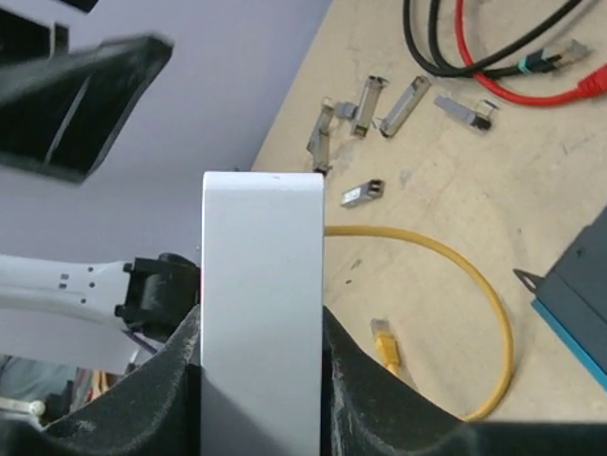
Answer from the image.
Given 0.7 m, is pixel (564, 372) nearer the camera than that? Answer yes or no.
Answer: Yes
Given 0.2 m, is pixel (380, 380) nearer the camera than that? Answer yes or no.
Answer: Yes
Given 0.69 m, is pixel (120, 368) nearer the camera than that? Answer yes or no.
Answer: No
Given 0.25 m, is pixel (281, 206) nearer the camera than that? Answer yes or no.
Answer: Yes
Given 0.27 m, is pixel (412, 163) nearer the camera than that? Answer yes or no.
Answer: No
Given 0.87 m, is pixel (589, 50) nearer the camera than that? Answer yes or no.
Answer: Yes
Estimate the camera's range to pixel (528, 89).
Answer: 0.391 m
